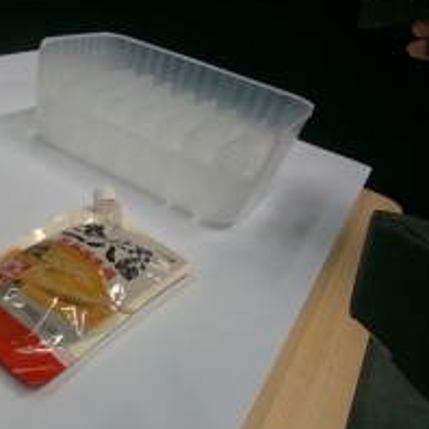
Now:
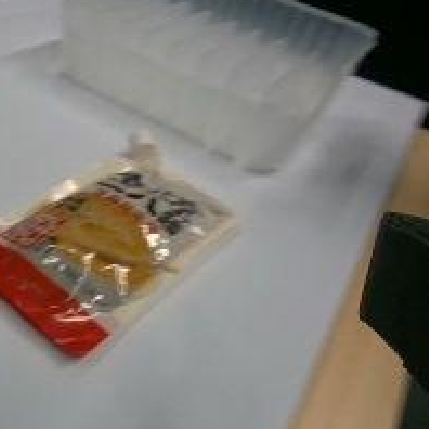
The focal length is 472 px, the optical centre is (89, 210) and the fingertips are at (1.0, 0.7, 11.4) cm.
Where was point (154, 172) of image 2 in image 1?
[116, 224]
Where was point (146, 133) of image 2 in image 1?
[109, 189]
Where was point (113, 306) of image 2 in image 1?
[71, 342]
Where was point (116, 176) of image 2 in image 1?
[80, 227]
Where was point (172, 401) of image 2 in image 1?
out of view
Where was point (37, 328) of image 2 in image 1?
out of view
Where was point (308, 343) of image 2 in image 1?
[253, 378]
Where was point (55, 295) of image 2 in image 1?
[17, 332]
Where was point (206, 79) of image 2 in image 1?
[165, 143]
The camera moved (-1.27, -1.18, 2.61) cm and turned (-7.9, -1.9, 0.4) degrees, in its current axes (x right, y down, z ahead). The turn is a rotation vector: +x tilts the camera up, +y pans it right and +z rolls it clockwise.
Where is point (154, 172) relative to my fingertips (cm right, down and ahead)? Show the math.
Same point in image 1: (116, 224)
Lens distortion: small
With the camera's turn undone = (116, 224) rotated by (7.9, 1.9, -0.4) degrees = (132, 158)
Disparity in x = 132 - 154 = -22 px
Pixels from centre = 132 - 89 = 43 px
Depth = (focal length * move right - pixels from centre * move ahead) / disparity = (472 * (-1.27) - 43 * 2.61) / (-22) = (-599.44 - 112.23) / (-22) = -711.67 / (-22) = 32.3 cm
Right of the camera = (x - centre x) * depth / focal length = (154 - 89) * 32.3 / 472 = 4.4 cm
Down from the camera = (y - centre y) * depth / focal length = (172 - 210) * 32.3 / 472 = -2.6 cm
Offset = (right, down, depth) - fingertips = (4.4, -2.6, 32.3) - (1.0, 0.7, 11.4) = (3.4, -3.3, 20.9) cm
If I closed now, would that point be between the fingertips? no
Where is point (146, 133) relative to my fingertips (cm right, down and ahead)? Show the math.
Same point in image 1: (109, 189)
Lens distortion: small
With the camera's turn undone = (109, 189) rotated by (7.9, 1.9, -0.4) degrees = (125, 123)
Disparity in x = 125 - 146 = -21 px
Pixels from centre = 125 - 89 = 36 px
Depth = (focal length * move right - pixels from centre * move ahead) / disparity = (472 * (-1.27) - 36 * 2.61) / (-21) = (-599.44 - 93.96) / (-21) = -693.4 / (-21) = 33.0 cm
Right of the camera = (x - centre x) * depth / focal length = (146 - 89) * 33.0 / 472 = 4.0 cm
Down from the camera = (y - centre y) * depth / focal length = (133 - 210) * 33.0 / 472 = -5.4 cm
Offset = (right, down, depth) - fingertips = (4.0, -5.4, 33.0) - (1.0, 0.7, 11.4) = (3.0, -6.1, 21.6) cm
If I closed now, would that point be between the fingertips? no
